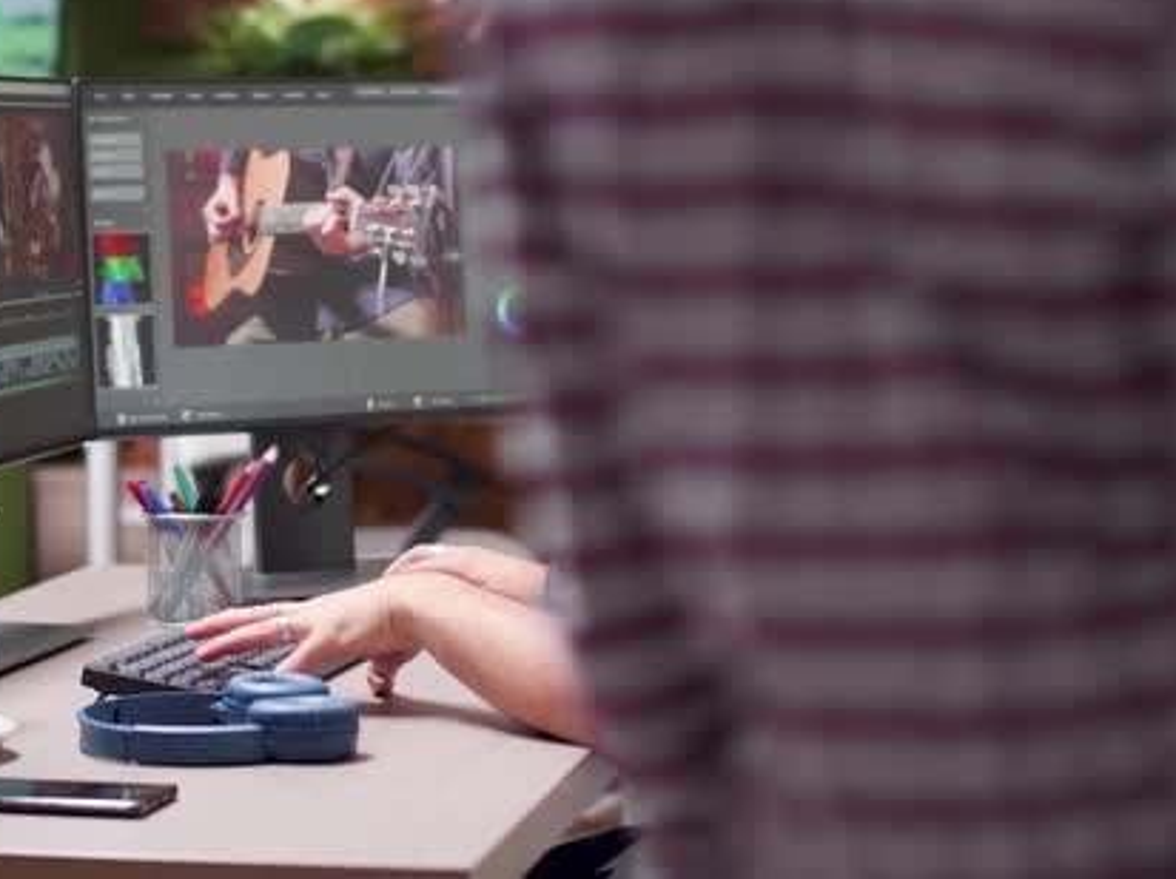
The second computer monitor near (286, 254) vs the ergonomic keyboard near (177, 667), which is nearer the lens?
A: the second computer monitor
B: the ergonomic keyboard
B
what is distance between the ergonomic keyboard near (177, 667) and the black smartphone near (29, 795)
A: 0.33m
B: 0.20m
C: 0.12m
D: 0.53m
A
Which one is farther, camera-wise: point (915, 200) or the black smartphone near (29, 795)?
A: point (915, 200)
B: the black smartphone near (29, 795)
B
Tell me which of point (955, 92) and point (317, 456) is more distant from the lens.
A: point (317, 456)
B: point (955, 92)
A
how far away is point (64, 166) from the camera in this shot
A: 4.82m
B: 6.99m
C: 3.33m
D: 10.13m
C
How far is the second computer monitor near (286, 254) to point (955, 92)?
A: 0.93m
B: 0.66m
C: 1.85m
D: 1.31m
C
